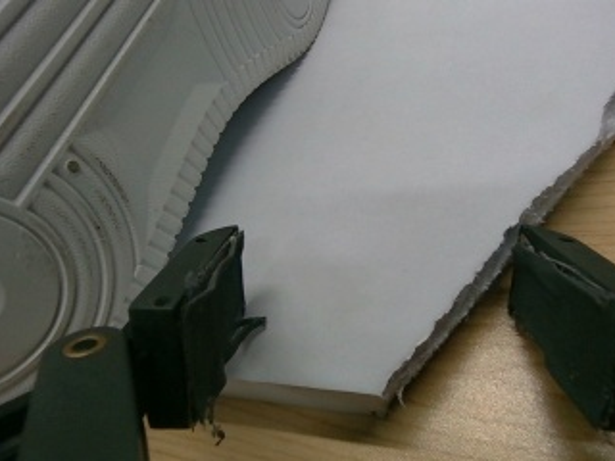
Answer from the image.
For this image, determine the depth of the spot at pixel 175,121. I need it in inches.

~4.8 inches

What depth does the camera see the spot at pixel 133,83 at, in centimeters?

~10.9 centimeters

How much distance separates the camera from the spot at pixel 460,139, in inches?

~4.7 inches

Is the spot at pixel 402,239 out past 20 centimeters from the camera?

no

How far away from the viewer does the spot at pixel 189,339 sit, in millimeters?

~69 millimeters

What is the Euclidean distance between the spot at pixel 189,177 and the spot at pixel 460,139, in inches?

~3.2 inches

